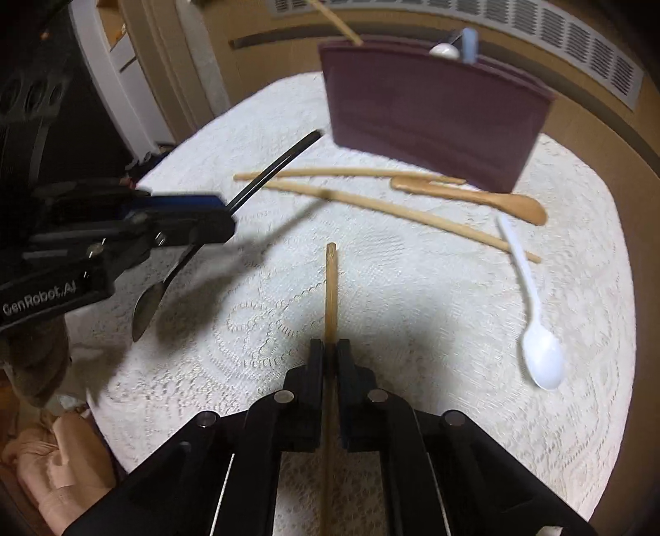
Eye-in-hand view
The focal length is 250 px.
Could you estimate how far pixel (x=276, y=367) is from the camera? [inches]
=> 5.0
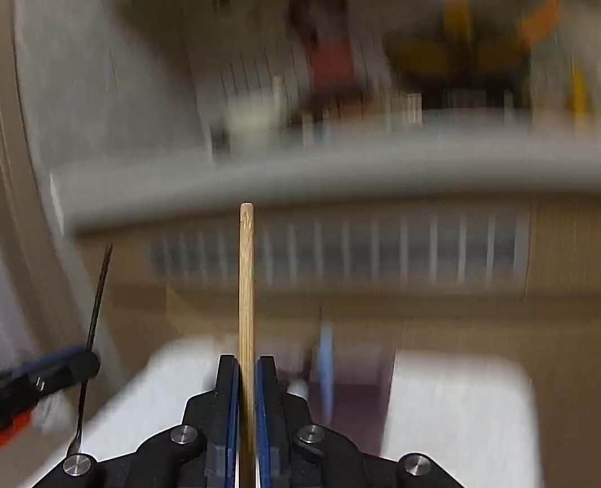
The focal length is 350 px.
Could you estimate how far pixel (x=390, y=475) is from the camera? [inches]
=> 2.6
